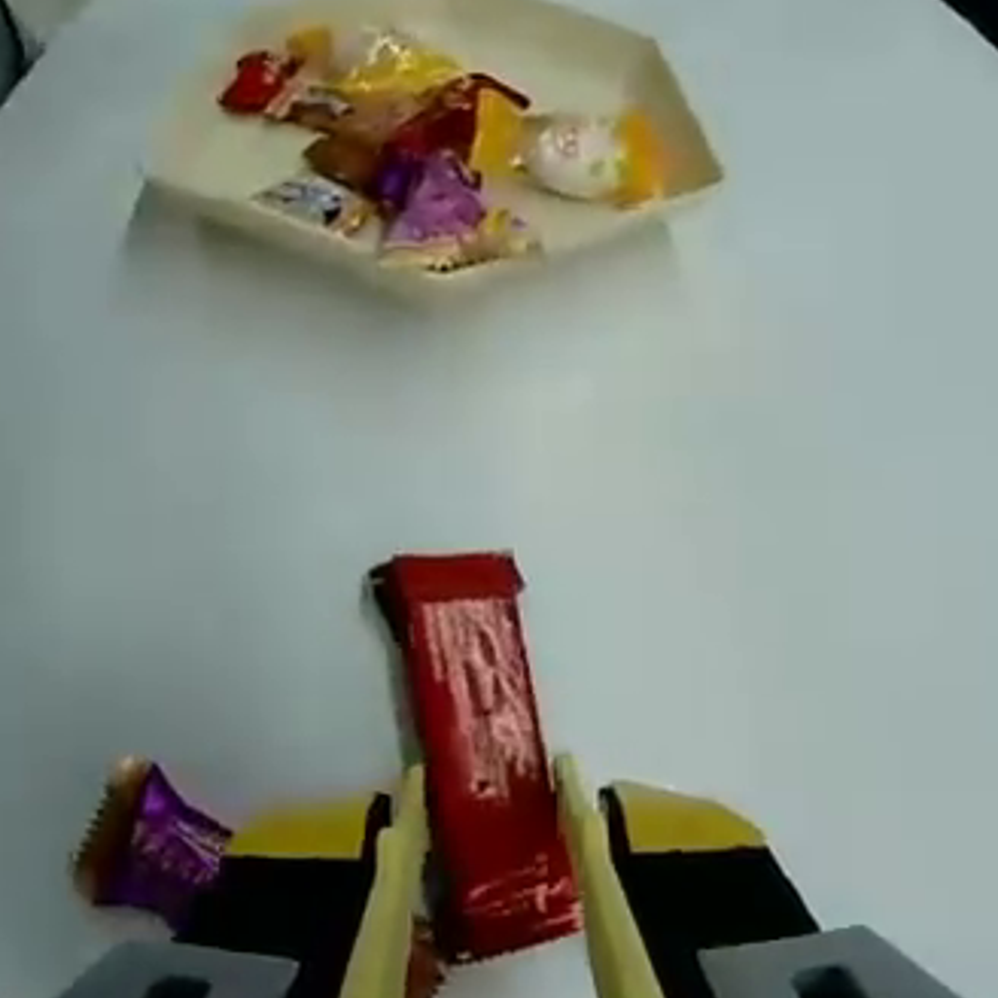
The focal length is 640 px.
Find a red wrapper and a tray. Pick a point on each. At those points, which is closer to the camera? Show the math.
Red wrapper: pixel (445, 603), depth: about 14.5 cm
Tray: pixel (576, 59), depth: about 24.7 cm
Comparison: 14.5 < 24.7
Answer: red wrapper
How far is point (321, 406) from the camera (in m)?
0.174
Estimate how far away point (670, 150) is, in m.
0.213
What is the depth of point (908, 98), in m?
0.352
